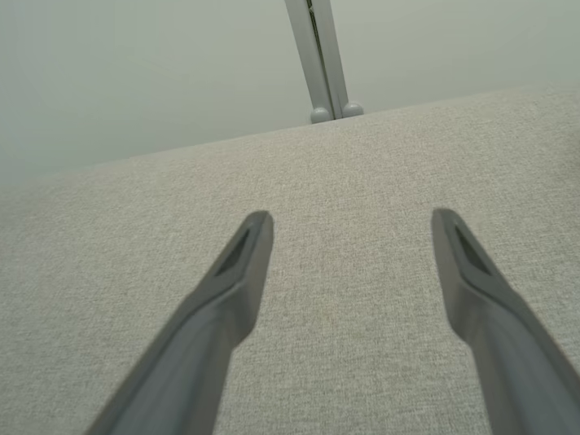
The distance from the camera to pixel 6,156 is 954 mm.
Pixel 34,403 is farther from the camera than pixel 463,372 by 59 mm.
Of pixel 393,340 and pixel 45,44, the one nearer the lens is pixel 393,340.
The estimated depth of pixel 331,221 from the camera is 294 mm.
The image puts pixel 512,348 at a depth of 69 mm.
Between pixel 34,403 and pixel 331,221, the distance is 209 mm.
